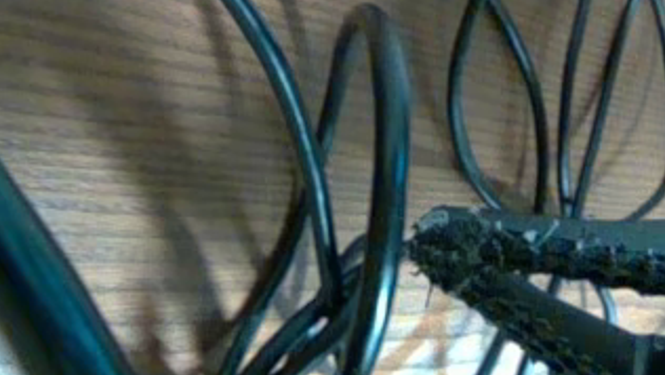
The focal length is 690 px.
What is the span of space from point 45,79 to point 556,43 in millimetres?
195

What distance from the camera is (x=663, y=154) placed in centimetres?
35.4

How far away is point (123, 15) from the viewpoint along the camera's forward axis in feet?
0.46

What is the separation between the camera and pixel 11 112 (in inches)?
5.04

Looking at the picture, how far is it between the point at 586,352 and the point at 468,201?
9.6 centimetres

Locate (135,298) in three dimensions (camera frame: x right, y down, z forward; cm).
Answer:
(-4.5, 2.5, 15.4)

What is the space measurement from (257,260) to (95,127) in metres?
0.06

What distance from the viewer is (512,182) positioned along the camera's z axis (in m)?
0.26

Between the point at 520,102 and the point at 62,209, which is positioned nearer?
the point at 62,209

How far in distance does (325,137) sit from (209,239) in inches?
1.62

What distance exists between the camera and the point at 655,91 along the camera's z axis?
33.3 cm

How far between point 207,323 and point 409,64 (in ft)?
0.32

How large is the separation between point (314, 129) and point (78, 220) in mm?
68

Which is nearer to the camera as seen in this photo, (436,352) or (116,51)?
(116,51)

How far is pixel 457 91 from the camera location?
0.713ft

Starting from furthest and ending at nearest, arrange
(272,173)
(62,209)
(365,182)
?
1. (365,182)
2. (272,173)
3. (62,209)

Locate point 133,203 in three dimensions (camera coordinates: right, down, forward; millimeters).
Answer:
(-44, 3, 149)

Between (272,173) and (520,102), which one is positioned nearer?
(272,173)

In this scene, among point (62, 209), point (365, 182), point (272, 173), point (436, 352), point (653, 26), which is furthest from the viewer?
point (653, 26)

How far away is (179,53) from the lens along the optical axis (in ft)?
0.50

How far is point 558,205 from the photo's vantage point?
280 millimetres

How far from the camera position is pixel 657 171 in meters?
0.35

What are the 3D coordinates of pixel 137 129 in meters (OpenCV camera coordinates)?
(-0.043, -0.013, 0.147)
